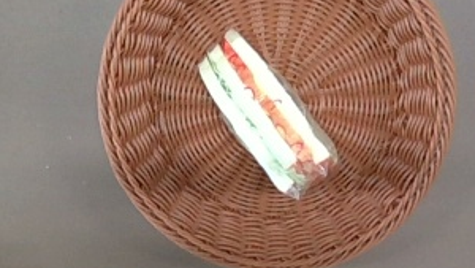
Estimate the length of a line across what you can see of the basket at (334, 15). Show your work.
Physical size ≈ 29.1 cm
Edges: (98, 93), (455, 93)
Size in pixels = 455 − 98 = 357 px
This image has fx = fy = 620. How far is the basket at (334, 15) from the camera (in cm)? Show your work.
Distance = focal length × physical size ÷ size in pixels = 620 × 29.1 ÷ 357 = 50.5 cm
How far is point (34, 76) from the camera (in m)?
0.546
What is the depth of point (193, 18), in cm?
52.4
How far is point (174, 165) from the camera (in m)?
0.559
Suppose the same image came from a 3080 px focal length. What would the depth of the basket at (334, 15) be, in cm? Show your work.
Distance = focal length × physical size ÷ size in pixels = 3080 × 29.1 ÷ 357 = 251.1 cm
